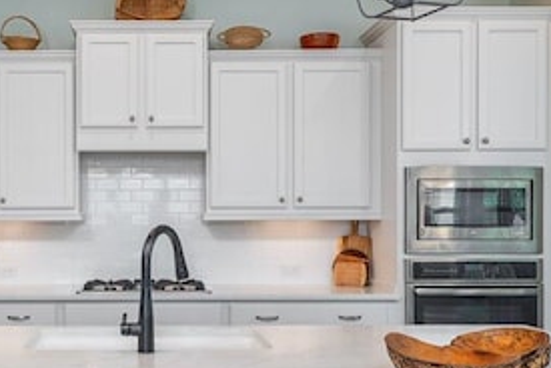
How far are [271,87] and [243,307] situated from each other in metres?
1.23

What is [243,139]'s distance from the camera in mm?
4080

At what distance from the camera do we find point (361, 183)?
417 cm

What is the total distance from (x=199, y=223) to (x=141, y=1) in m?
1.34

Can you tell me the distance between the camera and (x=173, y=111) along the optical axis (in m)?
3.96

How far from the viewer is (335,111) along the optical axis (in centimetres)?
416

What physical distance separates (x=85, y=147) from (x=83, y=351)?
2095mm

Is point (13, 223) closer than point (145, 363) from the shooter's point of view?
No

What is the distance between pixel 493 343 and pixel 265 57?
8.18 feet

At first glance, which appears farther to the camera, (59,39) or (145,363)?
(59,39)

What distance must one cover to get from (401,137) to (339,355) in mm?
2073

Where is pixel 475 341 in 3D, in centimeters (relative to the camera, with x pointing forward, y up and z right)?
(197, -41, 50)

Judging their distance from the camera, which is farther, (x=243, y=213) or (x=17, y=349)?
(x=243, y=213)

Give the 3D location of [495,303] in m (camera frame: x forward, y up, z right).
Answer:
(3.90, -0.61, 1.09)

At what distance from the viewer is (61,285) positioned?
163 inches

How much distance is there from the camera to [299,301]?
3.84m

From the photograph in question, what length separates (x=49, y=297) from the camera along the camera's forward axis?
362 centimetres

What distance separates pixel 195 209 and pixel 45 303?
1.11 meters

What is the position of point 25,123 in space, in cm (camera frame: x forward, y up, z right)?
(389, 35, -140)

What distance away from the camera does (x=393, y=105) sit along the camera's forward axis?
3.99 metres

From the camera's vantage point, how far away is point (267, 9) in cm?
445
